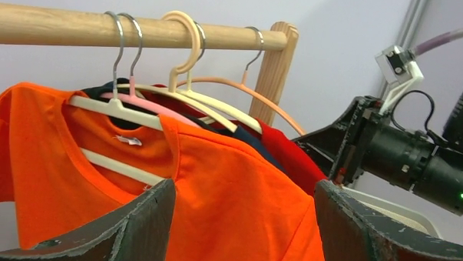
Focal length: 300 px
### Which horizontal direction must the red garment at pixel [302, 170] itself travel to be centred in the picture?
Left

### The black garment at pixel [95, 94] stays put; if you carried the red garment at pixel [302, 170] there, would you move it right or left across the image?
Left

